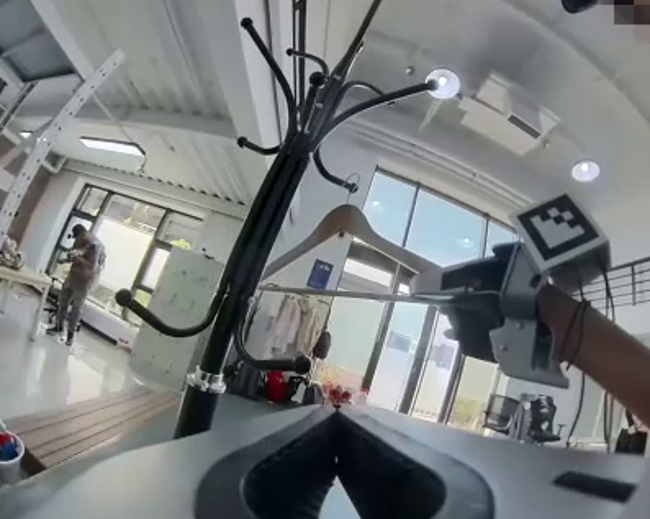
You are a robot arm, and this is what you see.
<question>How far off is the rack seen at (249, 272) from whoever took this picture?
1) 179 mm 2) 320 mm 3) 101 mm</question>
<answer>2</answer>
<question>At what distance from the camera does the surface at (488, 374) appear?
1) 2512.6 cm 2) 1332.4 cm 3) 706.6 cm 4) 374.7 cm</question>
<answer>4</answer>
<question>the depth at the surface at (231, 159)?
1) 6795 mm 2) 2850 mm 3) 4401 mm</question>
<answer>2</answer>
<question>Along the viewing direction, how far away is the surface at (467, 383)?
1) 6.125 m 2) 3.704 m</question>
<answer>2</answer>
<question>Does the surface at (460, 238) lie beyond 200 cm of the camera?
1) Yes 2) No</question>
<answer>1</answer>
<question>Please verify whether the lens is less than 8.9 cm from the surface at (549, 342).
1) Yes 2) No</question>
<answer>2</answer>
